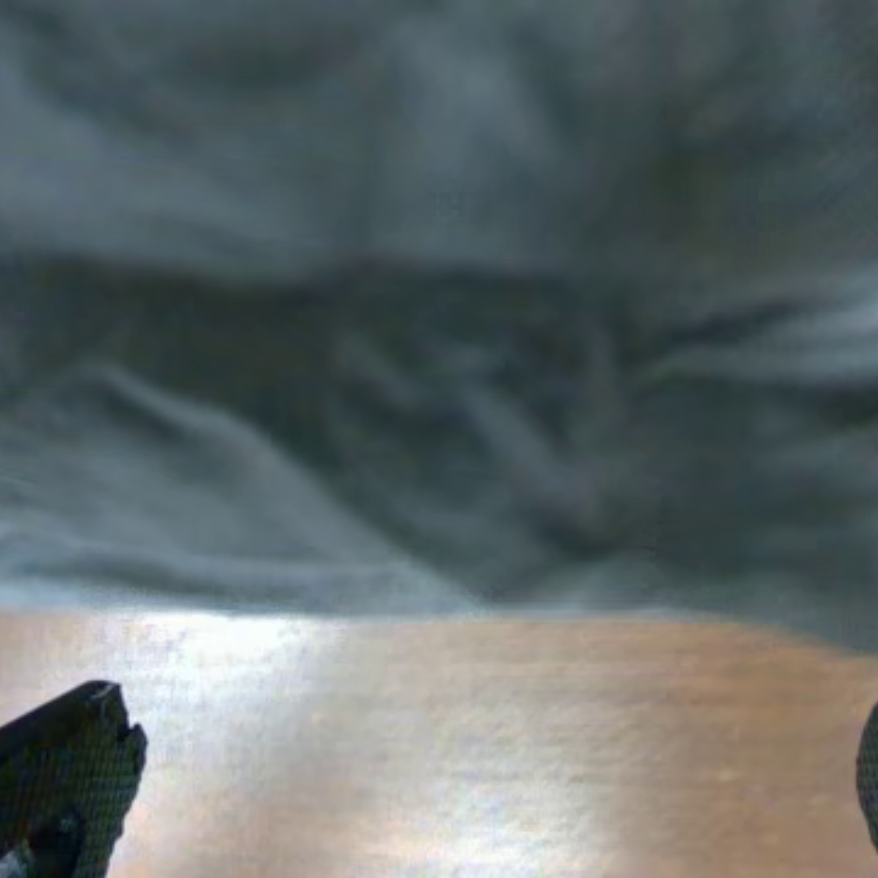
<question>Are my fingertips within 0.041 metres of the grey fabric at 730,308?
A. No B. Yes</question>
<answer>A. No</answer>
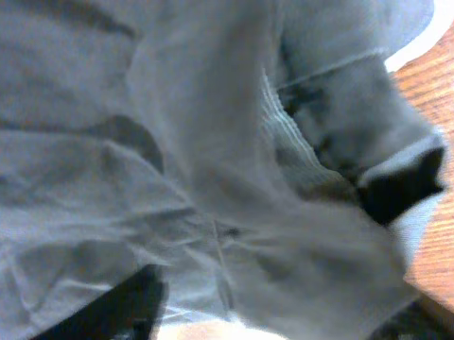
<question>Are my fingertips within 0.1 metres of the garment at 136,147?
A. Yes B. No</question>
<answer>A. Yes</answer>
